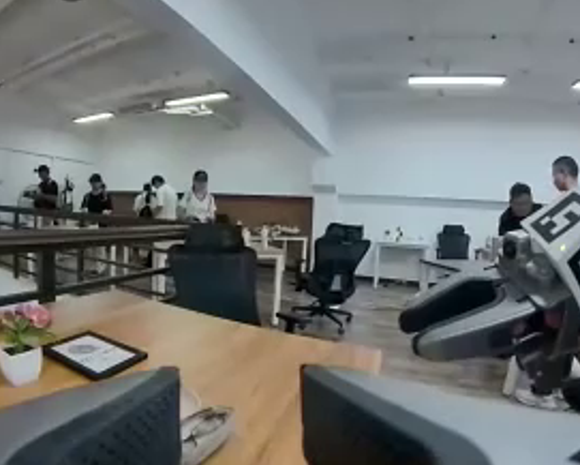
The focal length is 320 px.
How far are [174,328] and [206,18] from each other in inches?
69.50

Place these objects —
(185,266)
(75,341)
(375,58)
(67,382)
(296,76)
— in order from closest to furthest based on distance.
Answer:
(67,382) → (75,341) → (185,266) → (296,76) → (375,58)

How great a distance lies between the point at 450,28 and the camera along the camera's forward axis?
345.4cm

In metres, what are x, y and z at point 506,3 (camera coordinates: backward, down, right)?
(-2.799, -2.412, 2.450)

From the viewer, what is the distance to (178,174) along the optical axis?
5366mm

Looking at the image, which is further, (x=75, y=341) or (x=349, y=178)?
(x=349, y=178)

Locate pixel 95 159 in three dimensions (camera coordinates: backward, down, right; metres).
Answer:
(-4.908, -1.269, -3.378)

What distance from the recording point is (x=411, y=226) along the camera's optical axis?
199.74 inches

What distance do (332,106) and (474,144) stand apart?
2.323 meters

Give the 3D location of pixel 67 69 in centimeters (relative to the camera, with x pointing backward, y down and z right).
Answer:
(-408.7, -265.5, -353.8)

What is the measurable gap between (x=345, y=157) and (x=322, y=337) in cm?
325.1

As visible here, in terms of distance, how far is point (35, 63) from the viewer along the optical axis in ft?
12.077

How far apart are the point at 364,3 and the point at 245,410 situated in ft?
13.030

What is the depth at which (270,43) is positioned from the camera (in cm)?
265.9

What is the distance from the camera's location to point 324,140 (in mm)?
4599

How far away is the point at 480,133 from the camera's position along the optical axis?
473.2cm

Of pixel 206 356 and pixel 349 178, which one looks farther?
pixel 349 178

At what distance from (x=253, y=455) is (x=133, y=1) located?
1827mm

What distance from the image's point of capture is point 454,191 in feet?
15.969

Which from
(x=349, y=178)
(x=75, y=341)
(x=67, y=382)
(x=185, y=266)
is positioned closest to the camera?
(x=67, y=382)

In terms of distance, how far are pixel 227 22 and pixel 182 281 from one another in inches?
67.81

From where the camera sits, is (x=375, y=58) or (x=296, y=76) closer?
(x=296, y=76)

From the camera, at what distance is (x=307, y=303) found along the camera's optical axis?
145.09 inches
